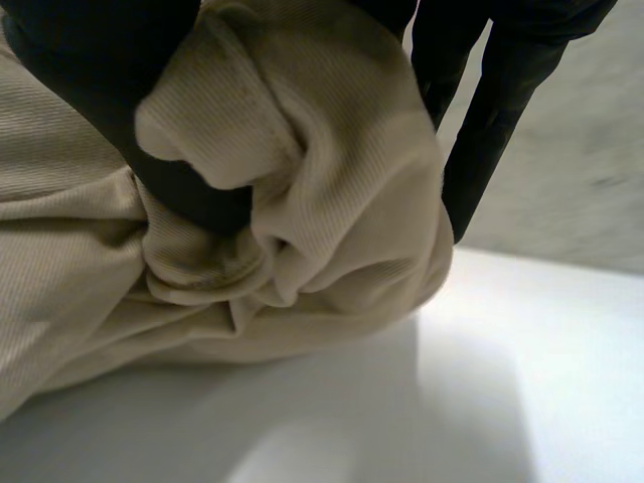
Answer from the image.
Quick one: point column 574, row 100 nearer the lens than point column 465, row 322? Format: JSON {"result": false}
the camera and point column 497, row 190 more than 30 cm apart? Format: JSON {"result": true}
From the camera's point of view, is point column 549, row 86 more than 20 cm away? Format: JSON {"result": true}
what is distance of point column 479, row 294 to the camera
Report lengths in cm. Format: JSON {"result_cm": 34.5}
Based on this photo, what's the distance between point column 603, row 97 and point column 479, row 294 (cm)? Format: JSON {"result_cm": 30.7}
Please compare point column 603, row 97 and point column 606, row 307 and say which is nearer to the camera. Format: JSON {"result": "point column 606, row 307"}
What's the straight distance from point column 606, row 307 over to point column 549, row 86 (cm)? Format: JSON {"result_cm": 27.7}
